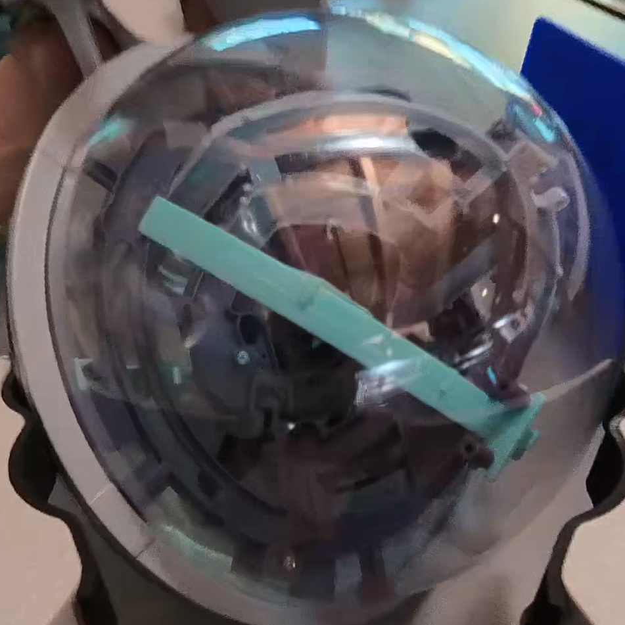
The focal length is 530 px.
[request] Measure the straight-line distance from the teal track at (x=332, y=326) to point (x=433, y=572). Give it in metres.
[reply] 0.06 metres
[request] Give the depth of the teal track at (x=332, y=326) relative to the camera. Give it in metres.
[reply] 0.10 metres
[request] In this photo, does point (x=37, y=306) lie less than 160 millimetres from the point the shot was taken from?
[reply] yes
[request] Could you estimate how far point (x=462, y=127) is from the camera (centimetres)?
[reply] 12 centimetres
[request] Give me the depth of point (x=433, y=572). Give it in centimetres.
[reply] 11 centimetres
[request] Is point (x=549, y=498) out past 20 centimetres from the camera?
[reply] no
